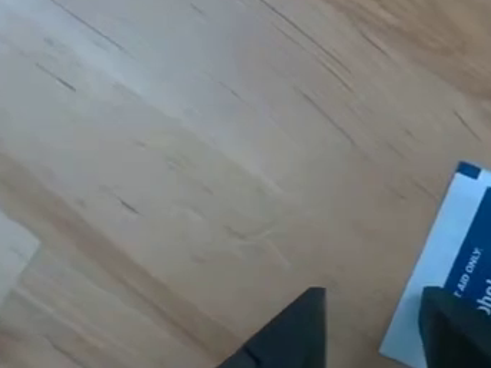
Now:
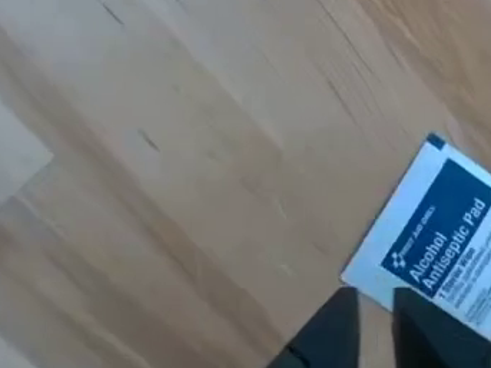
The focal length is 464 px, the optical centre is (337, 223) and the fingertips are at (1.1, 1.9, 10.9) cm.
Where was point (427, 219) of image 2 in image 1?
[473, 267]
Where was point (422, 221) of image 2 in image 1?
[466, 270]
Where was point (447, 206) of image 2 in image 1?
out of view
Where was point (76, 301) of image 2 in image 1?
out of view
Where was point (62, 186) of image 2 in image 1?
[53, 270]
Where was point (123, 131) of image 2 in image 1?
[100, 200]
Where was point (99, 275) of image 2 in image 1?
[107, 357]
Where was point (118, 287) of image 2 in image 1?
[129, 366]
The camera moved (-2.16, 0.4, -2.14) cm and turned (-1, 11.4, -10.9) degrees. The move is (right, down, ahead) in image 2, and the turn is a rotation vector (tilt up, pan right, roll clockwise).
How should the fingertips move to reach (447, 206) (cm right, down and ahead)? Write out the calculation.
Match in image 1: out of view, so can't triangulate
Depth by eye ≈ 13.7 cm
Right of the camera = (x - centre x) * depth / focal length = (447 - 337) * 13.7 / 464 = 3.2 cm
Down from the camera = (y - centre y) * depth / focal length = (206 - 223) * 13.7 / 464 = -0.5 cm
From the fingertips = (right, down, depth) - fingertips = (3.2, -0.5, 13.7) - (1.1, 1.9, 10.9) = (2.1, -2.4, 2.8) cm
Would the fingertips close on that exact spot? no
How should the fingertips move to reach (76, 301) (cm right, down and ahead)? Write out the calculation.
Match in image 1: out of view, so can't triangulate
Depth by eye ≈ 12.4 cm
Right of the camera = (x - centre x) * depth / focal length = (76 - 337) * 12.4 / 464 = -7.0 cm
Down from the camera = (y - centre y) * depth / focal length = (301 - 223) * 12.4 / 464 = 2.1 cm
From the fingertips = (right, down, depth) - fingertips = (-7.0, 2.1, 12.4) - (1.1, 1.9, 10.9) = (-8.1, 0.2, 1.5) cm
Would the fingertips close on that exact spot? no
